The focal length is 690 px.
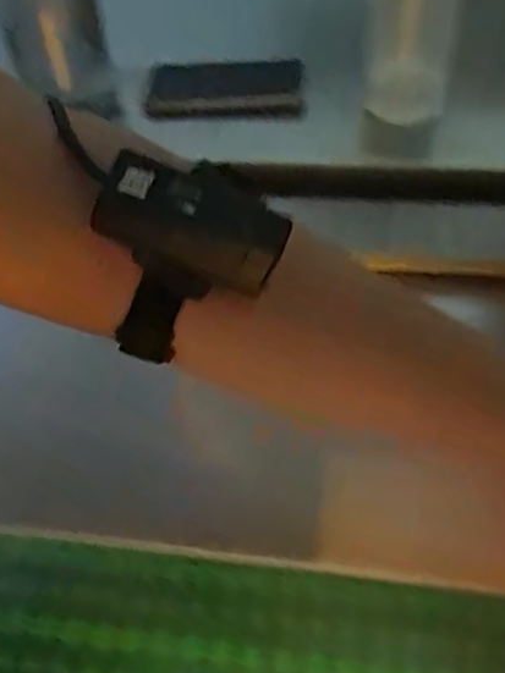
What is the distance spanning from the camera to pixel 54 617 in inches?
16.21

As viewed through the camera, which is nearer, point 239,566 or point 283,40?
point 239,566

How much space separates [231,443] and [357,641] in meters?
0.250

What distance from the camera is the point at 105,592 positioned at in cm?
41.9

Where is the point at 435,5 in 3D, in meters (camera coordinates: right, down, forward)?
(0.171, -0.309, 0.634)

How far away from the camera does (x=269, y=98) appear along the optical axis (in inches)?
24.82

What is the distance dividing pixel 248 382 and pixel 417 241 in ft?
1.139

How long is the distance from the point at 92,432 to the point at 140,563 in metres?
0.243

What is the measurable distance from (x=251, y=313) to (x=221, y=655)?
0.691 feet

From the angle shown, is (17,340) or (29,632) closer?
(29,632)

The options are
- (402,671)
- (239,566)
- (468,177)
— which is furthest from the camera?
(468,177)

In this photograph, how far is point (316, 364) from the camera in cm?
31.6

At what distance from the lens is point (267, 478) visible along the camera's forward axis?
61.8 cm

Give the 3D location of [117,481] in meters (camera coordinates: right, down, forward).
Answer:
(-0.128, 0.138, 0.659)

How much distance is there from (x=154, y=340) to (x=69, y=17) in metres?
0.390

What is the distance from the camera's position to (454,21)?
0.651m

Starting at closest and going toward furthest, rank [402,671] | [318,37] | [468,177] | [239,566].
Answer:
[402,671] → [239,566] → [468,177] → [318,37]

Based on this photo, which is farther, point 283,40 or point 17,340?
point 283,40

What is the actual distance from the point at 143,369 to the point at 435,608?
0.323m

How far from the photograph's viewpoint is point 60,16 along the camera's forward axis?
0.568 metres

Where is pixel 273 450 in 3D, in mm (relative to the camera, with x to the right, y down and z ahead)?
(18, 98, 604)

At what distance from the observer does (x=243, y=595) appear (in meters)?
0.413

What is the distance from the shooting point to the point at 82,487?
66.2 cm
